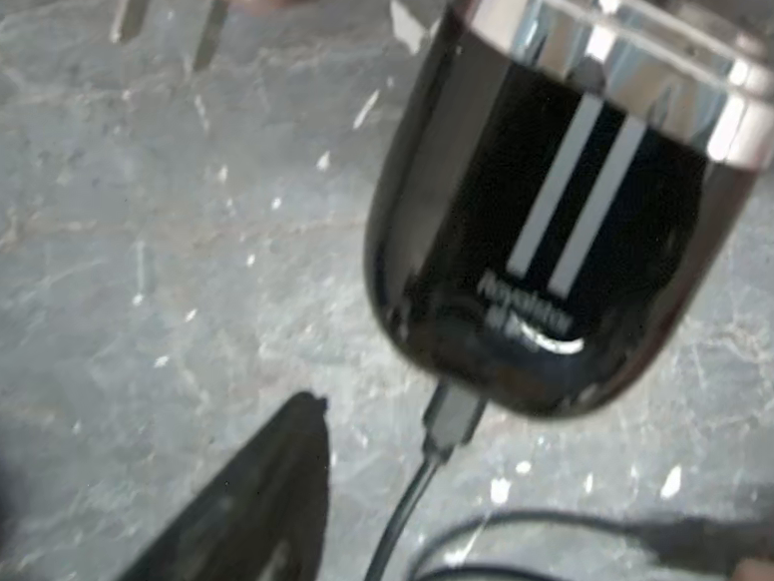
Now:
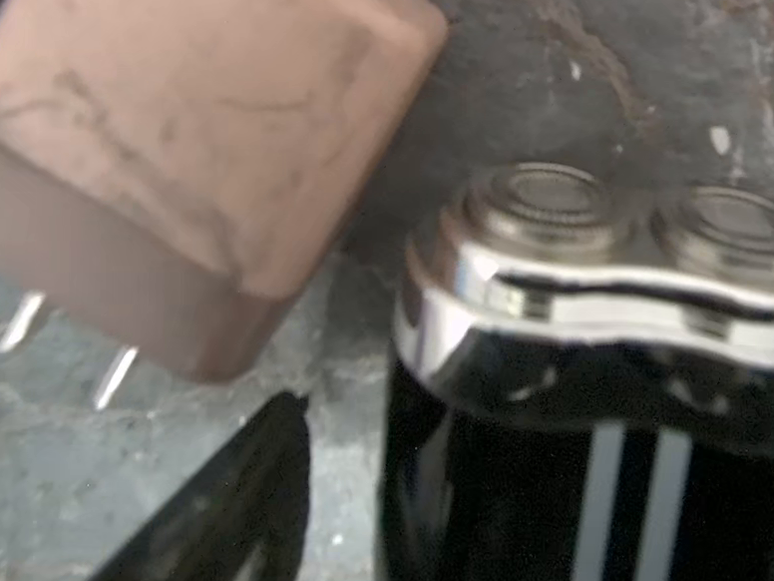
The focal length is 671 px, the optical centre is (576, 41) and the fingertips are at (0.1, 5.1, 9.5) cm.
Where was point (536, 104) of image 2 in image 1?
out of view
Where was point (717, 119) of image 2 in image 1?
out of view
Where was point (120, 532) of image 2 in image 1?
[103, 195]
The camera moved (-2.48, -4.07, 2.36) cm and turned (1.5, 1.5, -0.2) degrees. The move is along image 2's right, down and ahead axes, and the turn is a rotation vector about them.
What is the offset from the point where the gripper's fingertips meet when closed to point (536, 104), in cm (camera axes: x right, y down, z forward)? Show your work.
Match in image 1: out of view, so can't triangulate
Depth: about 9.7 cm
Right of the camera = (x - centre x) * depth / focal length = (536 - 576) * 9.7 / 671 = -0.6 cm
Down from the camera = (y - centre y) * depth / focal length = (104 - 41) * 9.7 / 671 = 0.9 cm
From the fingertips = (right, down, depth) - fingertips = (-0.6, 0.9, 9.7) - (0.1, 5.1, 9.5) = (-0.7, -4.2, 0.2) cm
Would closing now pinch that exact spot? no
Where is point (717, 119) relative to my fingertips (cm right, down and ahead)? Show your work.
Match in image 1: out of view, so can't triangulate
Depth: about 9.8 cm
Right of the camera = (x - centre x) * depth / focal length = (717 - 576) * 9.8 / 671 = 2.1 cm
Down from the camera = (y - centre y) * depth / focal length = (119 - 41) * 9.8 / 671 = 1.1 cm
From the fingertips = (right, down, depth) - fingertips = (2.1, 1.1, 9.8) - (0.1, 5.1, 9.5) = (2.0, -4.0, 0.3) cm
Would closing now pinch that exact spot? no
